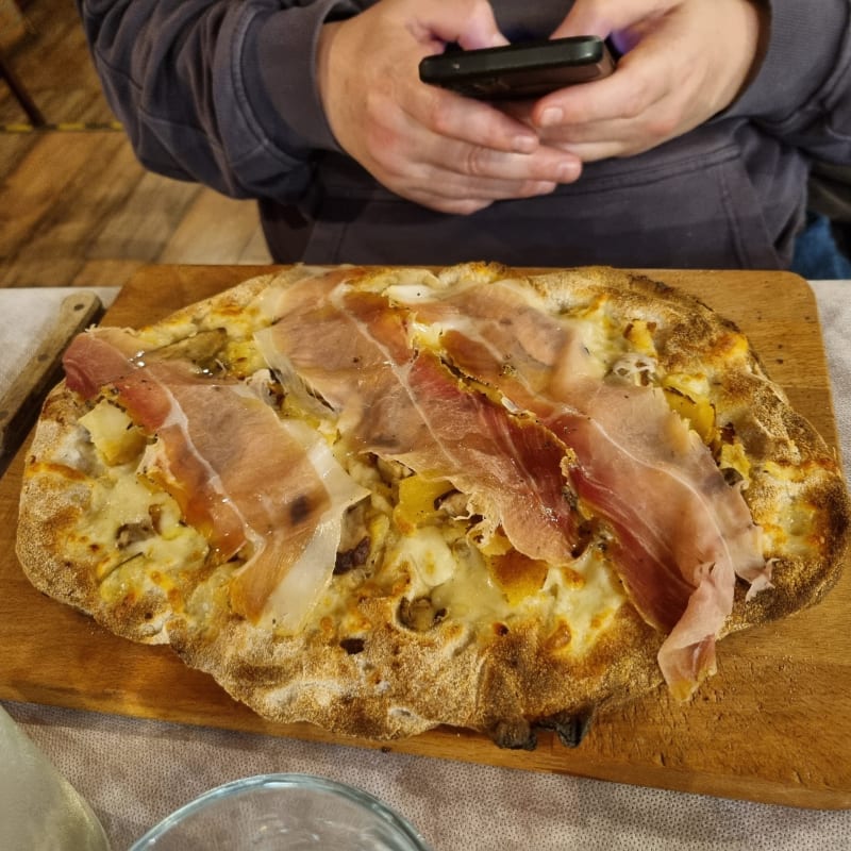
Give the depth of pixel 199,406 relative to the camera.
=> 50.3 cm from the camera.
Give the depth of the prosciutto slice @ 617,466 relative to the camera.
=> 46.1 cm from the camera.
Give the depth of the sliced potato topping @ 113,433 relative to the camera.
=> 51.3 cm from the camera.
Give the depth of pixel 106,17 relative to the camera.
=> 64.8 cm from the camera.
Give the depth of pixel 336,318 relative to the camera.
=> 52.9 cm from the camera.
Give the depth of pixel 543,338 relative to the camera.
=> 50.5 cm from the camera.
